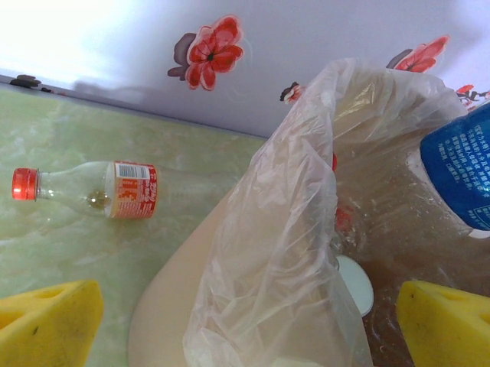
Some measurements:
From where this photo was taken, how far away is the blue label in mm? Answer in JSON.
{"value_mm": 149}

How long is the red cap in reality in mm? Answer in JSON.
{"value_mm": 29}

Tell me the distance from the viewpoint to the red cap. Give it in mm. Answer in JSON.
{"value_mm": 272}

